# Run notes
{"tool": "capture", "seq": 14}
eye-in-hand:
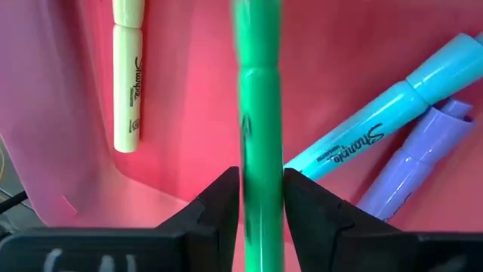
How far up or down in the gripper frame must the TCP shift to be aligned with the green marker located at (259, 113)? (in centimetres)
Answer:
up by 3.3
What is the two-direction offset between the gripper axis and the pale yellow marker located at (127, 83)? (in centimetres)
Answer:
left by 8.5 / up by 3.5
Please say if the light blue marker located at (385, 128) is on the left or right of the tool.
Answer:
right
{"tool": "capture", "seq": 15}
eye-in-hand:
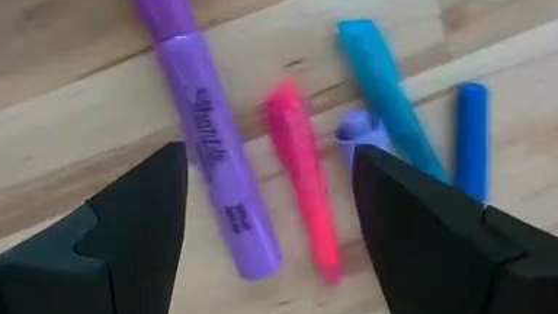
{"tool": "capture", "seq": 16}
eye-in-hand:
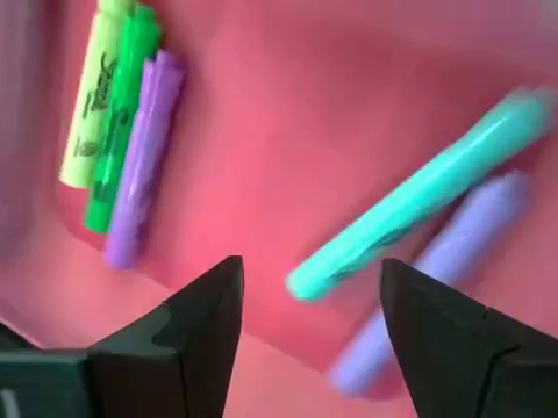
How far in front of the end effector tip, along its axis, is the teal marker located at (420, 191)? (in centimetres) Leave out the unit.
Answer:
4.7
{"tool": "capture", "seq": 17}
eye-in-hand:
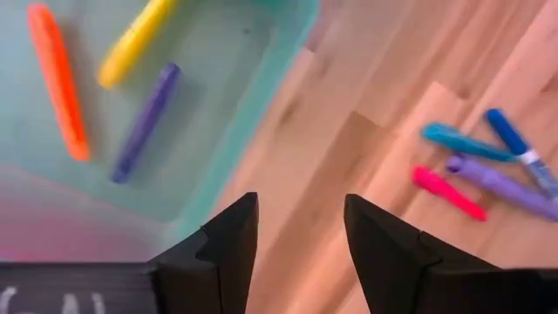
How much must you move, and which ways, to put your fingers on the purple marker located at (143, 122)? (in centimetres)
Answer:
left by 9.8 / up by 1.7 / forward by 7.9
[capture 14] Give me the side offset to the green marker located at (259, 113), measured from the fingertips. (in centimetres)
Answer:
left by 0.4
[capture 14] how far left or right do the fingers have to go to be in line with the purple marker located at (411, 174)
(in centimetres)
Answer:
right by 7.2
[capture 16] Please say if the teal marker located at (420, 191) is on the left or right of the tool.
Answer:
right
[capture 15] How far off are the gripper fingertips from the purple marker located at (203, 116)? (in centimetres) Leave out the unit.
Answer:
5.1
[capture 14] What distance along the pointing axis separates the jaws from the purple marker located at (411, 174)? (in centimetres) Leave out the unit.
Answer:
0.9
